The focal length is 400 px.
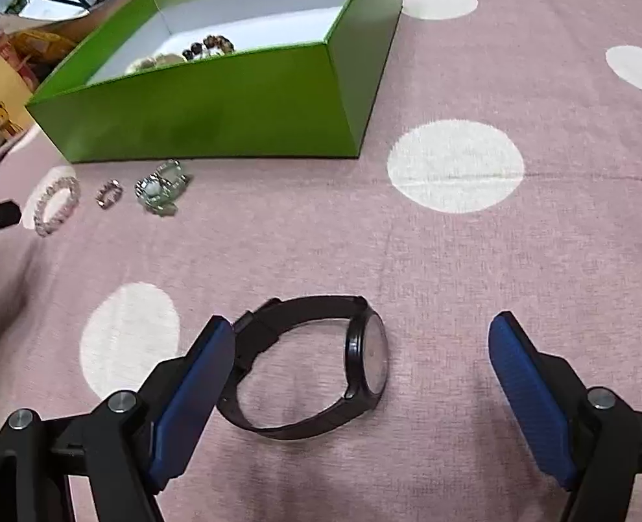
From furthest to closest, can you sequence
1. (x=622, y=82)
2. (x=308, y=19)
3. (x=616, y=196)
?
(x=308, y=19)
(x=622, y=82)
(x=616, y=196)

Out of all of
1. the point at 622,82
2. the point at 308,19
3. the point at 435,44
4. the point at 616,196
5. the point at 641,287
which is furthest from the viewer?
the point at 308,19

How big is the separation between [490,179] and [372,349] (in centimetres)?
10.9

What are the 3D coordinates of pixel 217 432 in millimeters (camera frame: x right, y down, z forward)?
(-46, 75, 159)

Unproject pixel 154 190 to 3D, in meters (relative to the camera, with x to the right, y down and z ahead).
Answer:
(-0.106, -0.042, 0.234)

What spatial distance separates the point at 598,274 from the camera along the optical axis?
0.145m

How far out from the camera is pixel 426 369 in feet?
0.493

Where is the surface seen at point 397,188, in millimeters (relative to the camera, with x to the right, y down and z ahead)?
(39, -37, 199)

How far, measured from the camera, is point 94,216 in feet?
0.844

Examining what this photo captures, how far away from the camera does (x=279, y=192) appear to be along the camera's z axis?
0.218m

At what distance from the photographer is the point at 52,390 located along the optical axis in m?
0.191

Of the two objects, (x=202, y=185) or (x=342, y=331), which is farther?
(x=202, y=185)

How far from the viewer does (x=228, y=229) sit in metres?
0.214

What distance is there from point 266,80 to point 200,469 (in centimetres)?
18.2

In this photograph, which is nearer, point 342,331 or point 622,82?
point 342,331

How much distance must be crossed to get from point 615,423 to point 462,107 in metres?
0.205

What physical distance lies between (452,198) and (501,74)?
4.50 inches

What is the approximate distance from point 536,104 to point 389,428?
20.1 cm

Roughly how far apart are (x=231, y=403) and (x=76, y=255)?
168 millimetres

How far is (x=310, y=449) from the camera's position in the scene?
14.6 cm

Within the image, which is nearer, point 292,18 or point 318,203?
point 318,203

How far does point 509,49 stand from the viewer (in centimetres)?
23.8

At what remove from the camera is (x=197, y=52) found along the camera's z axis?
1.115ft
